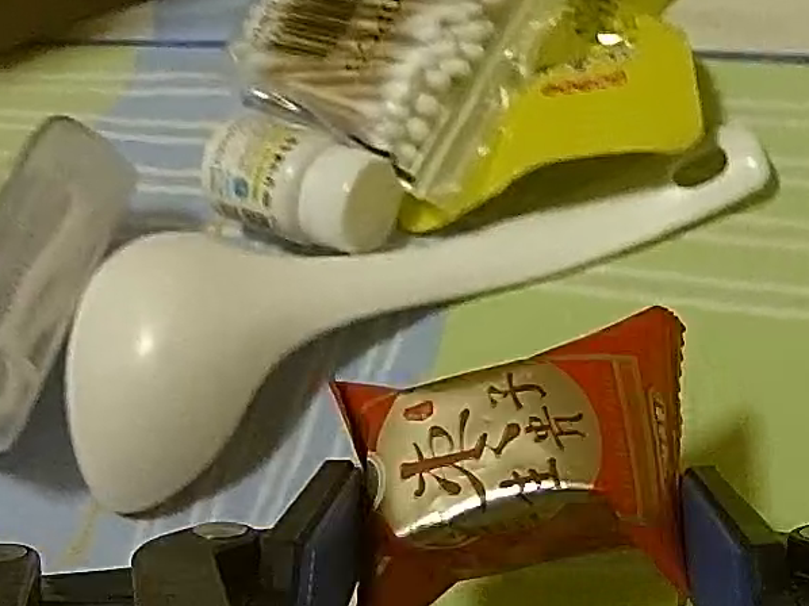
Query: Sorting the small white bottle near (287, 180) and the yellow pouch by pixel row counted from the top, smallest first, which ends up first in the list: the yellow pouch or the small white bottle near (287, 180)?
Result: The yellow pouch.
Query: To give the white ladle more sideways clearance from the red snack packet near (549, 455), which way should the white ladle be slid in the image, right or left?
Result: Left.
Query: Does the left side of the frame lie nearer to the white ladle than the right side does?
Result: Yes.
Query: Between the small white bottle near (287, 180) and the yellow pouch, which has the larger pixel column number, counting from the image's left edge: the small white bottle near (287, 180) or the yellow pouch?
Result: The yellow pouch.
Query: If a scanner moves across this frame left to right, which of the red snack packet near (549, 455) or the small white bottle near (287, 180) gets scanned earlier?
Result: The small white bottle.
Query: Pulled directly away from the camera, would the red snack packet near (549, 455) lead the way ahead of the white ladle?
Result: No.
